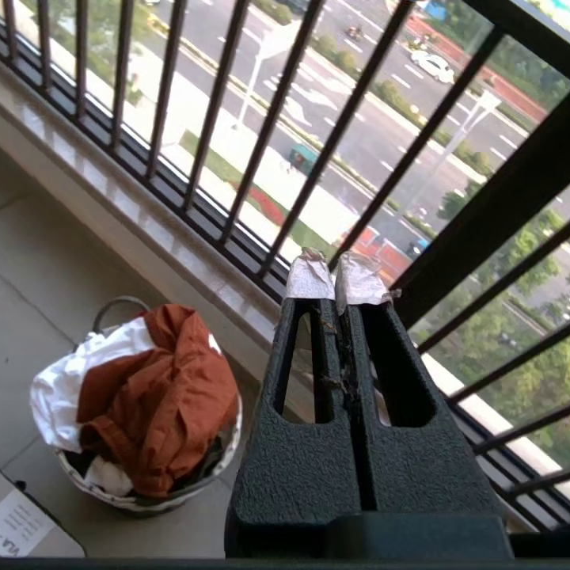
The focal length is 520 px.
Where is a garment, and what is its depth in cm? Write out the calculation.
Location: (157, 397)
Edges: (118, 358), (208, 450)
Size in pixels = √((208 - 118)² + (450 - 358)²) = 129 px
True size ≈ 20.8 cm
Distance = focal length × true size / size in pixels = 520 × 20.8 / 129 = 83.8 cm
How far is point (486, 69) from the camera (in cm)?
64.5
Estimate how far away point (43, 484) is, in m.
1.044
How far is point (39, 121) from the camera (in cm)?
122.2
